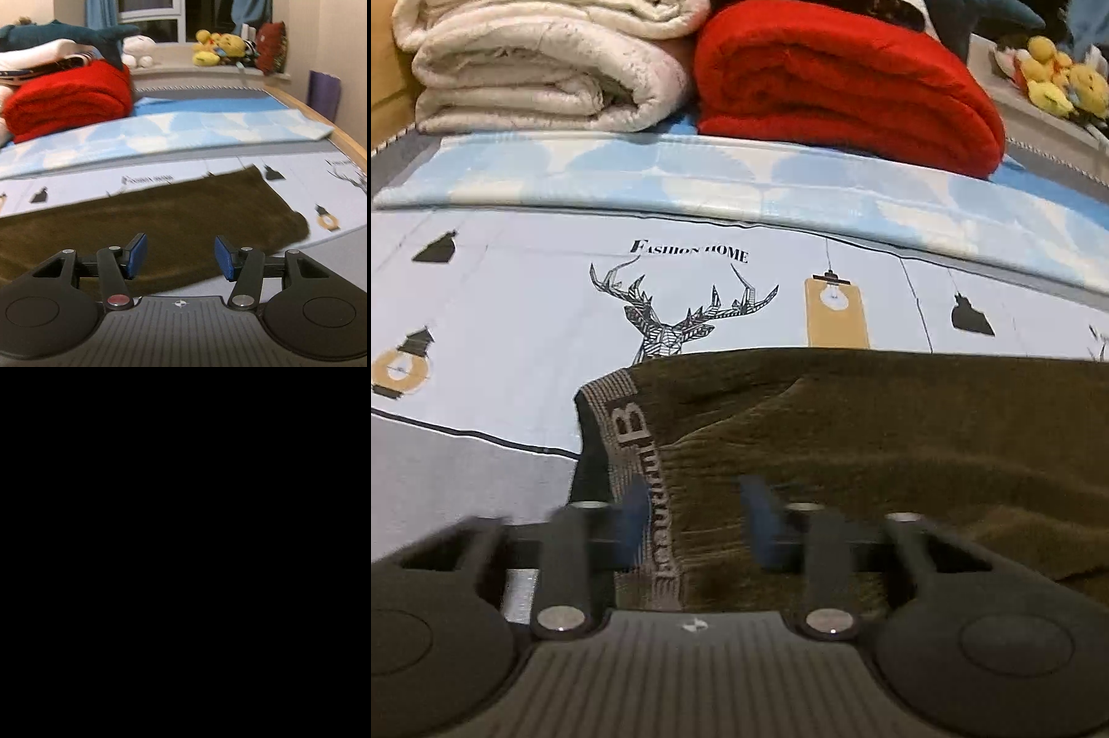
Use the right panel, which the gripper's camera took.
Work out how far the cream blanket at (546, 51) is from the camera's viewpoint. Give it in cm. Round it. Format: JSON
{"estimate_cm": 55}
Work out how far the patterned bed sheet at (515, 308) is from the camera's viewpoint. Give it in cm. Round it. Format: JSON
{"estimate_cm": 39}
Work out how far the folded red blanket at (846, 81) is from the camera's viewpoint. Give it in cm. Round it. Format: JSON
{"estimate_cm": 60}
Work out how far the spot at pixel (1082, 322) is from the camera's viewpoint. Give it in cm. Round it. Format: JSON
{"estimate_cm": 50}
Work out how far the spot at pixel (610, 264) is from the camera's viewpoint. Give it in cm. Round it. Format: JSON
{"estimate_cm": 44}
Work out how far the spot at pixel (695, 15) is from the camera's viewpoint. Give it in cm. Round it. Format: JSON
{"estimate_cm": 58}
